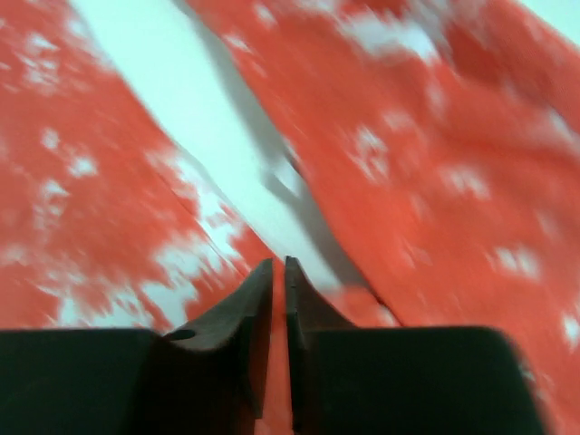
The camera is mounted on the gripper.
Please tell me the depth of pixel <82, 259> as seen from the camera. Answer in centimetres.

24.4 centimetres

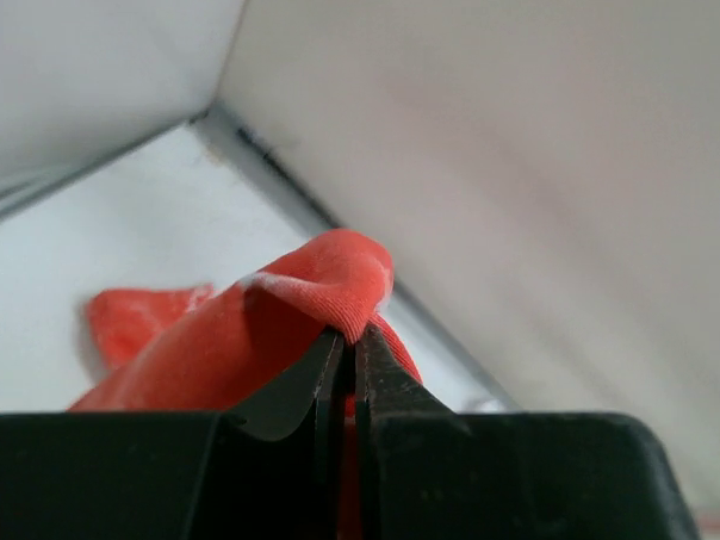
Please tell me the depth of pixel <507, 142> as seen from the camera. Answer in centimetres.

49.3 centimetres

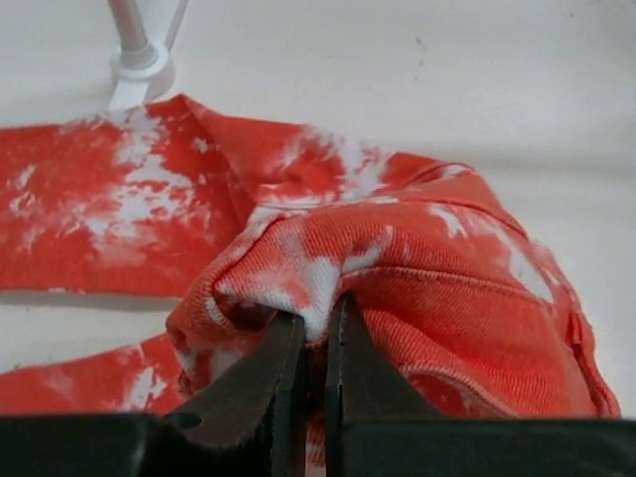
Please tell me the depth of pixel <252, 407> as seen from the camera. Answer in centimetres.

8.1 centimetres

